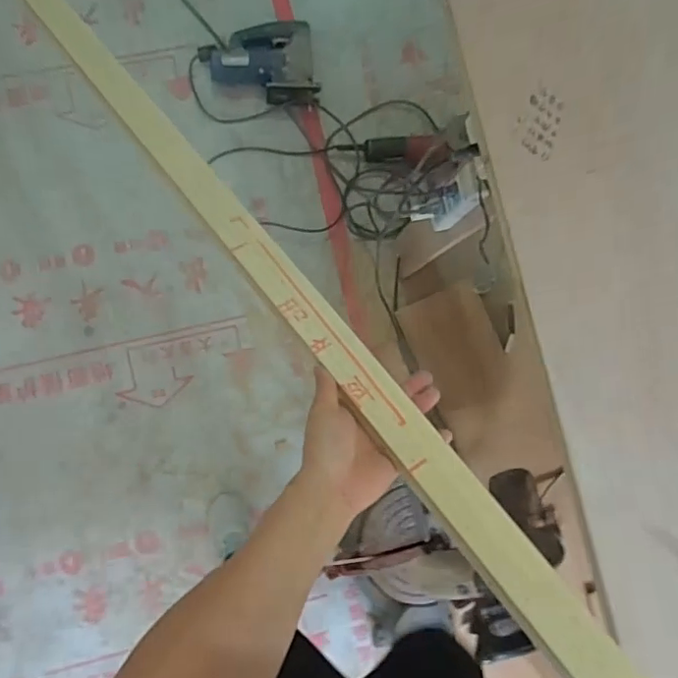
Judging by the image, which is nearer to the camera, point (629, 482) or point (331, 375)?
point (331, 375)

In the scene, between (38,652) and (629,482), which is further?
(38,652)

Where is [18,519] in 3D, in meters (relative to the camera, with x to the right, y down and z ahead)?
(-0.718, 0.404, 1.164)

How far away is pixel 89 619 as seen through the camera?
3.756 feet

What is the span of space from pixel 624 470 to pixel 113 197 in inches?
47.96

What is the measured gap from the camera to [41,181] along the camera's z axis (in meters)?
1.337

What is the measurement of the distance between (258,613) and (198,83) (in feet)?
4.370

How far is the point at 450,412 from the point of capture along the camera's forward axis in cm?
138.4

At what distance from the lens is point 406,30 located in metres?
1.502

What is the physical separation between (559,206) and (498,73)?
159 millimetres

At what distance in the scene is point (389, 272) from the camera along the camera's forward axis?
136.5 centimetres

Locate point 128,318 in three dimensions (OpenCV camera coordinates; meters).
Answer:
(-0.498, -0.045, 1.284)

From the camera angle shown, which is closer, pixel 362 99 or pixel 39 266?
pixel 39 266

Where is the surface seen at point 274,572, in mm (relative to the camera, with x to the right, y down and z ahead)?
(-49, 178, 408)

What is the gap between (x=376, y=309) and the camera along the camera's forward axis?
1.335 metres

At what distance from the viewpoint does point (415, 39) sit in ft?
4.949

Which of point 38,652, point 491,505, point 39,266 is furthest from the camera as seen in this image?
point 39,266

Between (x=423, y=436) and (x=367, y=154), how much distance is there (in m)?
1.041

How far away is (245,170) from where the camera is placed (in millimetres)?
1367

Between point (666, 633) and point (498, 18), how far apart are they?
672mm

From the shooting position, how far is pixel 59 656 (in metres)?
1.113

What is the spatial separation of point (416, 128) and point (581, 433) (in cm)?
104.4

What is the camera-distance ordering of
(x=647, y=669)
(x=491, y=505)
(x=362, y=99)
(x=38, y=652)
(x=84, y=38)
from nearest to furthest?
(x=491, y=505) < (x=647, y=669) < (x=84, y=38) < (x=38, y=652) < (x=362, y=99)
